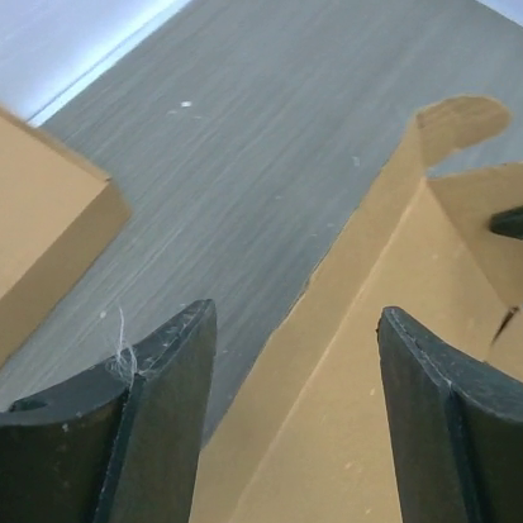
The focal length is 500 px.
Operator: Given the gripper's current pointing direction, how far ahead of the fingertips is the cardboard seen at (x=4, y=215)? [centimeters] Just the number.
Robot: 22.2
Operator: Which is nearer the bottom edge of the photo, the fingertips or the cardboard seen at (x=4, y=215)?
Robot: the fingertips
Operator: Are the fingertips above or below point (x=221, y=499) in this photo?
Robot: above
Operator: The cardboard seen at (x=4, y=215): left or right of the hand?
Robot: left
